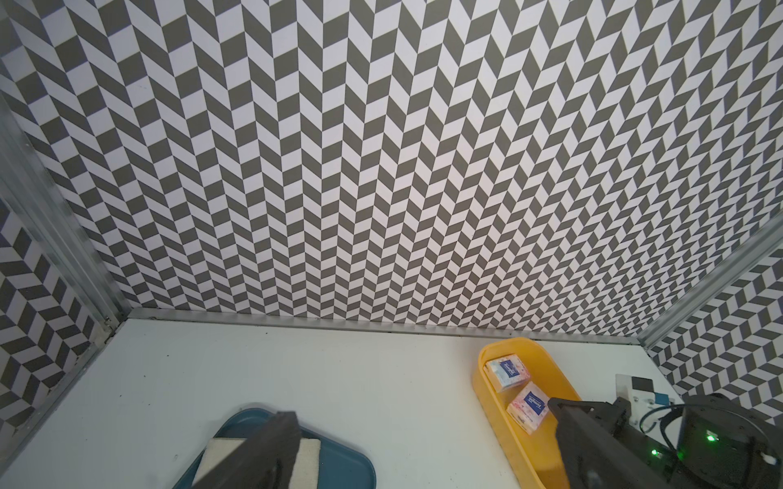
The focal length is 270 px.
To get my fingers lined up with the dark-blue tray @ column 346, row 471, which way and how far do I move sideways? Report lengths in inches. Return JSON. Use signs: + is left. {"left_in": 3.4}
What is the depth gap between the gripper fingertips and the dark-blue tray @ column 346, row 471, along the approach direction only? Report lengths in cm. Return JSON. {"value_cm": 14.9}
